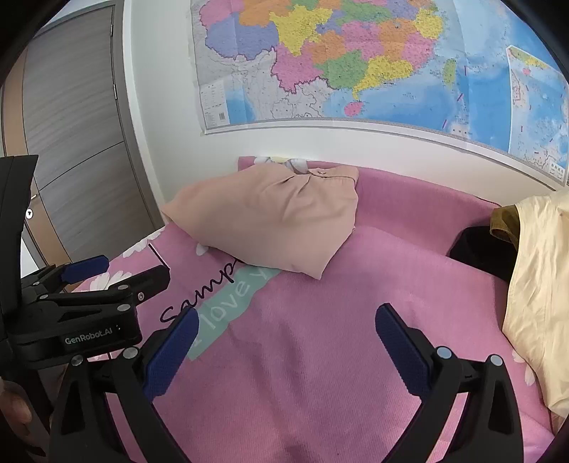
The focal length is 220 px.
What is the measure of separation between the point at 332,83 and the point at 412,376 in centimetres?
36.8

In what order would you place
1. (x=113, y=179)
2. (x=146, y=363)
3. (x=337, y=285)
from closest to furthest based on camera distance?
(x=146, y=363) → (x=337, y=285) → (x=113, y=179)

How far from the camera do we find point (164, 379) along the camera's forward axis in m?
0.062

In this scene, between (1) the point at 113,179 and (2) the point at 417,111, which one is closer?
(2) the point at 417,111

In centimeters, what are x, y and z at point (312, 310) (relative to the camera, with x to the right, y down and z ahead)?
(2.8, 6.8, 21.7)

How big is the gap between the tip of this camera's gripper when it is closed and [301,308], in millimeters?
99

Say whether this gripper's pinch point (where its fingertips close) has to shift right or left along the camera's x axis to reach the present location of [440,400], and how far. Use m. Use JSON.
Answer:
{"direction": "right", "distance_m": 0.045}

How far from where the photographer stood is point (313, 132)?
13.53 inches

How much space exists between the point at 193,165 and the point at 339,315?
2.405 feet

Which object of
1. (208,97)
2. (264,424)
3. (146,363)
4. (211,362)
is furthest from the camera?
(208,97)

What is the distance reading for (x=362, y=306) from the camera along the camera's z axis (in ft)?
0.689

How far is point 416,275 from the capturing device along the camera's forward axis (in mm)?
227

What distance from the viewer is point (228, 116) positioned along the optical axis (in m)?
0.466

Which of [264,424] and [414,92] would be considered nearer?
[264,424]

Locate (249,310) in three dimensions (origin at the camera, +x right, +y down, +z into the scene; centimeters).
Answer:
(-3.7, 7.1, 22.9)

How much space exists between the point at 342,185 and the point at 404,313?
219 millimetres

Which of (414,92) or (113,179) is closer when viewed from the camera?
(414,92)

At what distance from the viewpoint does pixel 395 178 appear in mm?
287

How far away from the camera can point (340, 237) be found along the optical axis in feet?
0.948

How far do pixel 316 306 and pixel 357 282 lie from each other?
0.184 ft

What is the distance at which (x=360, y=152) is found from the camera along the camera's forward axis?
309mm

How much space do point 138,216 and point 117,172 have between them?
0.323 meters

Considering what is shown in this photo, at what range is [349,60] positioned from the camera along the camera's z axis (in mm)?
228

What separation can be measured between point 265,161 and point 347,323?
0.375 metres

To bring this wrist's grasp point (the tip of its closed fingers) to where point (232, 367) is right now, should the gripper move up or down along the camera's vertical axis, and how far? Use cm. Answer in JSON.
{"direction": "down", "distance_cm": 7.6}

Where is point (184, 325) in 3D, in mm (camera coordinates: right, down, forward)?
(-44, 36, 85)

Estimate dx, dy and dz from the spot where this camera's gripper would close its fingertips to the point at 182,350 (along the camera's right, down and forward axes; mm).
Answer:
(-45, 9, -50)
